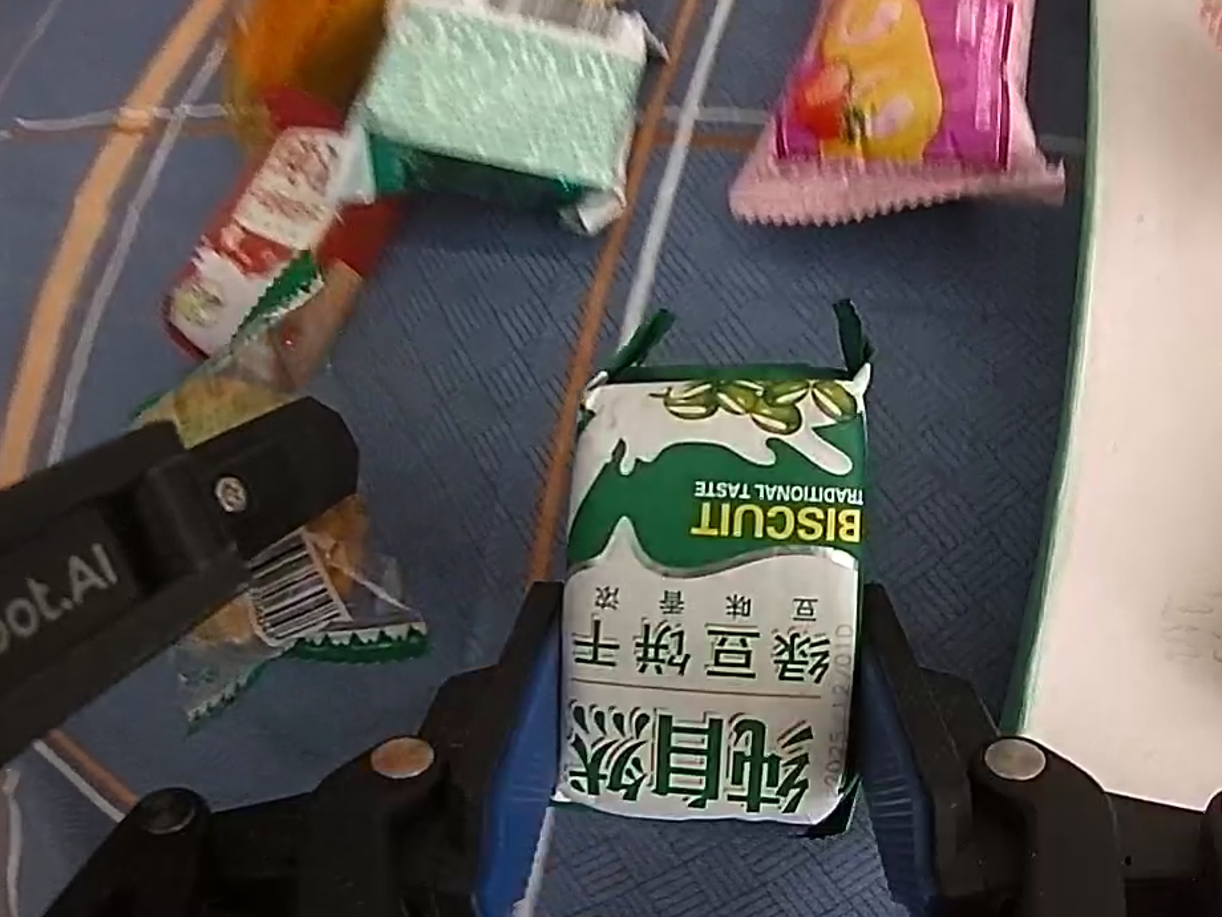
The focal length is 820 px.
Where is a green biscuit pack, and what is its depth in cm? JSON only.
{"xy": [716, 529], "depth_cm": 10.4}
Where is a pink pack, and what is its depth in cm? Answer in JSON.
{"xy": [899, 109], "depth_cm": 14.4}
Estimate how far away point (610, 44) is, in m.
0.18
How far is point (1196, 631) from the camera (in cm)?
12.8
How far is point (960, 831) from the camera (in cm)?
6.9
